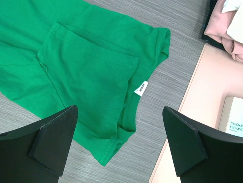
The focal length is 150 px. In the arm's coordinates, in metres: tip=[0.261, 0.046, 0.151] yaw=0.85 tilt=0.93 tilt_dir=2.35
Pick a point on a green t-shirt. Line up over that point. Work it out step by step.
Green t-shirt: at (83, 72)
Spot straight below the gripper: (114, 104)
Gap right in the image ≈ -0.056 m
Gap up in the image ≈ 0.058 m
Image right, in the arm's axes = (cos(yaw), sin(yaw)) = (cos(0.85), sin(0.85)) = (0.660, 0.751)
Image up, in the arm's axes = (-sin(yaw), cos(yaw)) = (-0.751, 0.660)
Move = gap right * image right + gap up * image up = -0.056 * (0.660, 0.751) + 0.058 * (-0.751, 0.660) = (-0.081, -0.004) m
Target = tip + move = (0.261, 0.046) + (-0.081, -0.004) = (0.180, 0.042) m
Length of the move = sqrt((-0.081)^2 + (-0.004)^2) = 0.081 m
Lined up before the move (within 0.02 m)? 0.081 >= 0.02, so no
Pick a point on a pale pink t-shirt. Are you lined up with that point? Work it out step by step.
Pale pink t-shirt: at (221, 32)
Spot straight below the gripper: (114, 104)
Gap right in the image ≈ 0.183 m
Gap up in the image ≈ 0.126 m
Image right, in the arm's axes = (cos(yaw), sin(yaw)) = (cos(0.85), sin(0.85)) = (0.660, 0.751)
Image up, in the arm's axes = (-sin(yaw), cos(yaw)) = (-0.751, 0.660)
Move = gap right * image right + gap up * image up = 0.183 * (0.660, 0.751) + 0.126 * (-0.751, 0.660) = (0.026, 0.221) m
Target = tip + move = (0.261, 0.046) + (0.026, 0.221) = (0.287, 0.267) m
Length of the move = sqrt(0.026^2 + 0.221^2) = 0.223 m
Lined up (within 0.02 m)? 0.223 >= 0.02, so no
